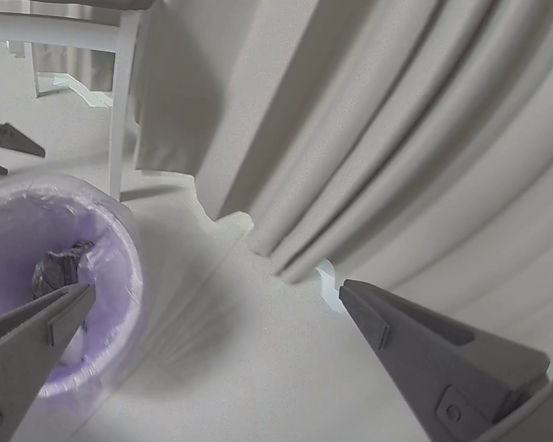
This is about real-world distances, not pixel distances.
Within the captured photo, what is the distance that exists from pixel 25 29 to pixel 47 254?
0.315 metres

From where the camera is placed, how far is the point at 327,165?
40.7 centimetres

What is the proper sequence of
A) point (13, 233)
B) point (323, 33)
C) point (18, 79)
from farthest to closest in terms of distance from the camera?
point (18, 79)
point (323, 33)
point (13, 233)

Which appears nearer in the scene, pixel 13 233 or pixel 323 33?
pixel 13 233

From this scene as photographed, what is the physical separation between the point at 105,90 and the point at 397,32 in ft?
2.677

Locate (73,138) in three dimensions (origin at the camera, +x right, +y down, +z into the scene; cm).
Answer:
(-53.7, -19.9, 55.0)

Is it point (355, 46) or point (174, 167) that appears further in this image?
point (174, 167)

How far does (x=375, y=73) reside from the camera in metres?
0.298

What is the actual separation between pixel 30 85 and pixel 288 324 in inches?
38.31

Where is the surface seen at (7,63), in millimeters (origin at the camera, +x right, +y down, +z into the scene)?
(-980, -532, 540)

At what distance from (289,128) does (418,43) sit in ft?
0.833

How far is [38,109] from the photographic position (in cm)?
53.0

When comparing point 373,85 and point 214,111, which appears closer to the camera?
point 373,85

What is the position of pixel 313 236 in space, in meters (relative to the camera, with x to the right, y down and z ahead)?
(0.065, 0.027, 0.480)

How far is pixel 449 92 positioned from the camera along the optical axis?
0.899ft

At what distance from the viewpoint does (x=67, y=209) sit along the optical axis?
260 millimetres

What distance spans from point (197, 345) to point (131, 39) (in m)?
0.516

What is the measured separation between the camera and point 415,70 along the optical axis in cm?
27.2

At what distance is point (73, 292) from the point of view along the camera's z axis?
0.074 metres

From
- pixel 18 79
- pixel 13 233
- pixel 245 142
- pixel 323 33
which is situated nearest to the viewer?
pixel 13 233

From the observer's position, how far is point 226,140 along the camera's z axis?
49.1 centimetres

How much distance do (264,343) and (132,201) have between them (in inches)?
16.38

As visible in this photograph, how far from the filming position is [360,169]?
0.369m
